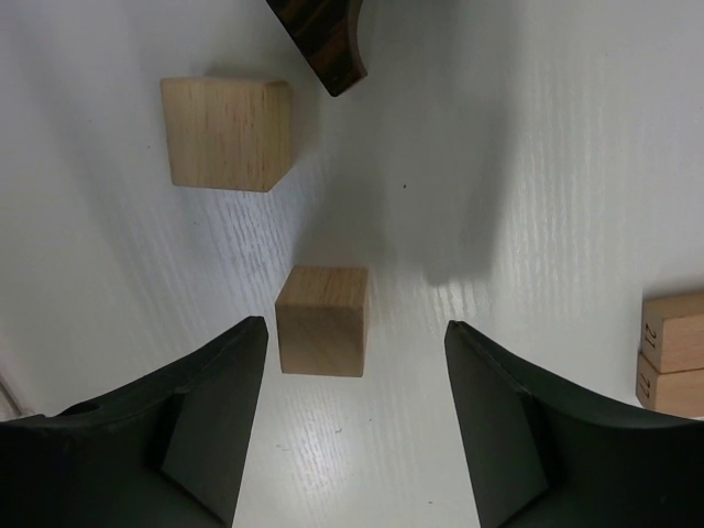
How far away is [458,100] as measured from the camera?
13.8cm

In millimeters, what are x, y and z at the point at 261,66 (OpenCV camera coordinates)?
(-31, -64, 137)

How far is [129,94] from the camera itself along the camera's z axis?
14.3 cm

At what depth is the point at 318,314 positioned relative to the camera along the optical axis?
0.470 feet

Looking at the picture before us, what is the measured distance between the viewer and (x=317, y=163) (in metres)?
0.149

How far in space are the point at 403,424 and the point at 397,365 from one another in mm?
33

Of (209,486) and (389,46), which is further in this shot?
(389,46)

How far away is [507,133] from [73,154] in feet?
0.497

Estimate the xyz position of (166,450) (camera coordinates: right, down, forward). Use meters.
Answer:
(-0.033, 0.031, 0.074)

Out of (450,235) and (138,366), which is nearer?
(450,235)

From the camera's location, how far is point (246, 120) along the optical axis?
0.118 meters

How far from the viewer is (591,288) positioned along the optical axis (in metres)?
0.163

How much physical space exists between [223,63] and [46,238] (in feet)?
0.330

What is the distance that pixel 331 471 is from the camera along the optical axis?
0.701 feet

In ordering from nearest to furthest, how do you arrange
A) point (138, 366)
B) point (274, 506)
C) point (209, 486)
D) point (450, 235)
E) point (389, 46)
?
1. point (209, 486)
2. point (389, 46)
3. point (450, 235)
4. point (138, 366)
5. point (274, 506)

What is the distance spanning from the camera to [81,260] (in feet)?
0.561

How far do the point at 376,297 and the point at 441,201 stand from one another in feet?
0.147

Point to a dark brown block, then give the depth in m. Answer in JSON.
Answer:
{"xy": [319, 37], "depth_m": 0.108}

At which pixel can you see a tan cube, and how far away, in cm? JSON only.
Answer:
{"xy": [321, 321], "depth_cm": 14.4}
